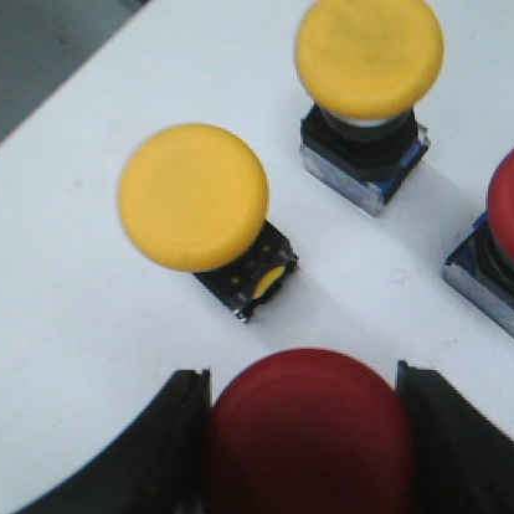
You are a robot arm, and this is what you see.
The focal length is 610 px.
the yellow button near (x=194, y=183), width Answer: About 0.037m
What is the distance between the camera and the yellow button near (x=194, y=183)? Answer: About 0.151m
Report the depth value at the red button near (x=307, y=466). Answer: About 0.102m
